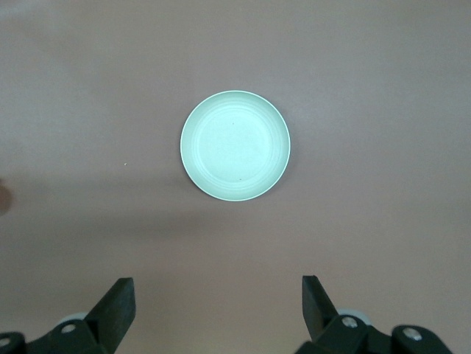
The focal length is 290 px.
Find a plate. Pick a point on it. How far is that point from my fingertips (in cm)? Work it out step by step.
Where the fingertips would meet: pixel (218, 282), depth ≈ 16.4 cm
Plate: pixel (234, 143), depth ≈ 59.9 cm
Forward = object depth - fingertip depth = 59.9 - 16.4 = 43.5 cm
Right of the fingertips ≈ 0.5 cm
Down from the fingertips ≈ -13.3 cm
Straight-line distance = √(forward² + right² + down²) = √(43.5² + 0.5² + (-13.3)²) = 45.5 cm
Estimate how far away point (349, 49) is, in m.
0.57
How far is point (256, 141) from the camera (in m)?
0.60
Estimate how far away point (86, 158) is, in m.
0.61
